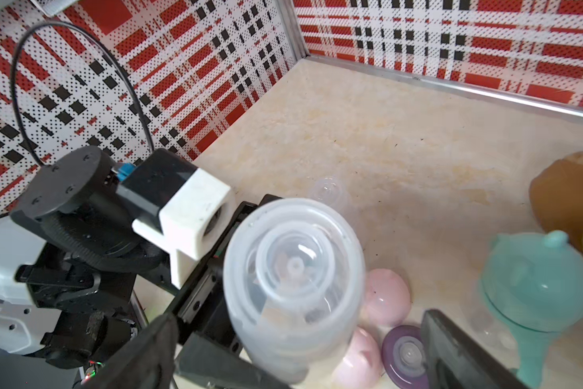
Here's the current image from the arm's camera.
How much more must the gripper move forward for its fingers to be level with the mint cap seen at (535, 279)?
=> 8.7 centimeters.
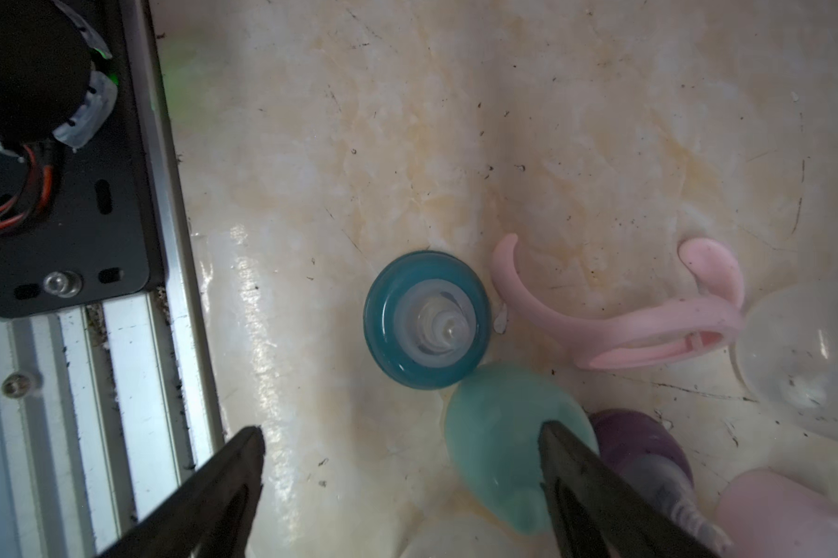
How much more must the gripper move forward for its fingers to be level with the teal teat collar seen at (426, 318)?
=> 5.7 centimeters.
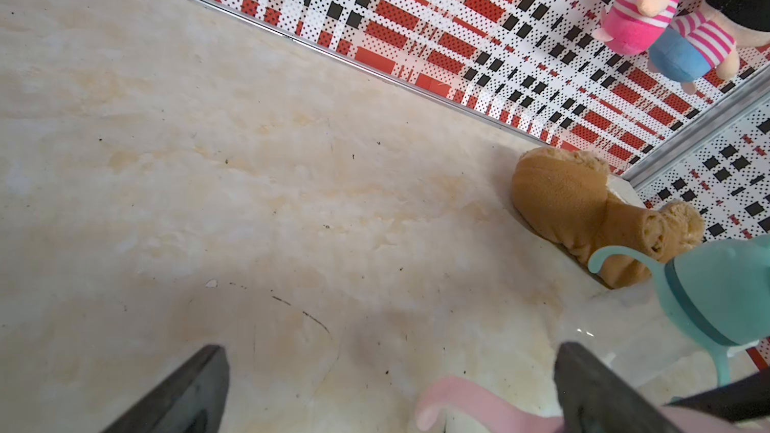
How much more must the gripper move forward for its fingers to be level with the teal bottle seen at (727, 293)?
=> 12.1 centimeters.
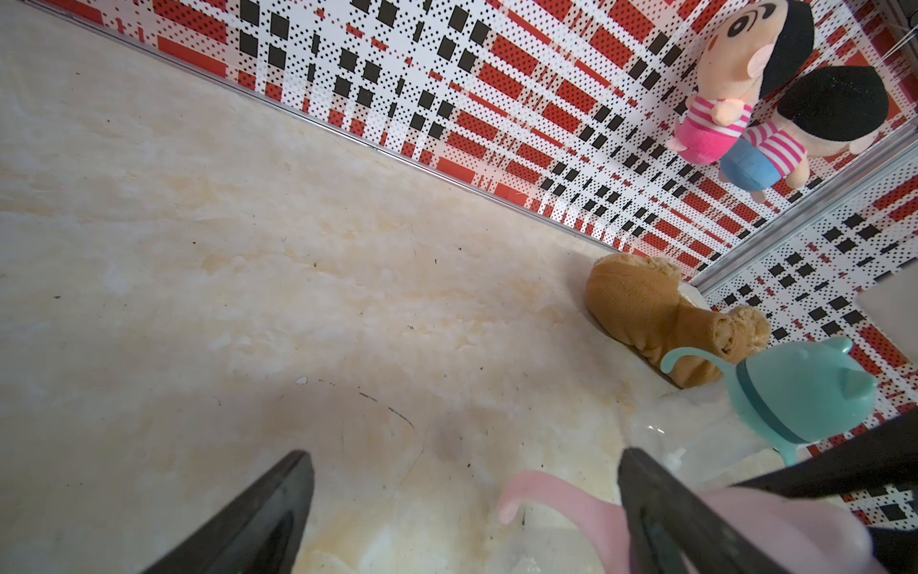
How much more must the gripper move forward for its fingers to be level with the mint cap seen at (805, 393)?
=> 11.5 centimeters.
